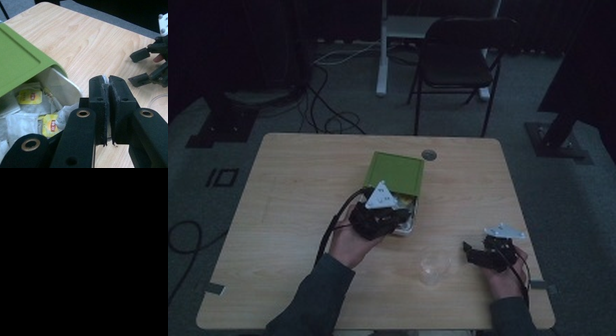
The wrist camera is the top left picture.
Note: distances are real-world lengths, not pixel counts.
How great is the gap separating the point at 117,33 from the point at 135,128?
404mm

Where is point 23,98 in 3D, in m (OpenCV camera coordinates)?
(-0.088, 0.021, 0.231)

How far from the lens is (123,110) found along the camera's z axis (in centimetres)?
7.9

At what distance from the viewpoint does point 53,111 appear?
22.6 cm

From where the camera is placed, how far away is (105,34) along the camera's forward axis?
42.9 centimetres

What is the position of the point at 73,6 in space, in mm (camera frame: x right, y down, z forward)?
(-116, -819, 1656)

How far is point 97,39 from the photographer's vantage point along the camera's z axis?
0.42m

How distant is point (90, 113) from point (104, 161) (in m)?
0.19

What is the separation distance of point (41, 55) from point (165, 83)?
8.18 inches

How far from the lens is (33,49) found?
0.641 feet

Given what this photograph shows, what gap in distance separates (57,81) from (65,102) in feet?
0.12

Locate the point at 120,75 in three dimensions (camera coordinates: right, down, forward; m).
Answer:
(0.079, -0.018, 0.337)

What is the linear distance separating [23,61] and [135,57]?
0.25 meters

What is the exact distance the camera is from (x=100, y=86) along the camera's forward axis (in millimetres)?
98

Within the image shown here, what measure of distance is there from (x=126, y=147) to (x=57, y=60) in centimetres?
23.9

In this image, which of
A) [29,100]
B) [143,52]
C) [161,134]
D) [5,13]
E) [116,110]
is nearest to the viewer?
[161,134]

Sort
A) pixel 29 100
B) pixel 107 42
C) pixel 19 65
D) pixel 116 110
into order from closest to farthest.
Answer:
1. pixel 116 110
2. pixel 19 65
3. pixel 29 100
4. pixel 107 42

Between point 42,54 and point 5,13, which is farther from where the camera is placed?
point 5,13

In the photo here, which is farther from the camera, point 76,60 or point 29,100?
point 76,60

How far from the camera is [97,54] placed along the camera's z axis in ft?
1.25

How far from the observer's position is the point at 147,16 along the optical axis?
1117 mm

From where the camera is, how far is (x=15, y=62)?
0.609ft

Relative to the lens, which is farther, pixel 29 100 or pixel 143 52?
pixel 143 52
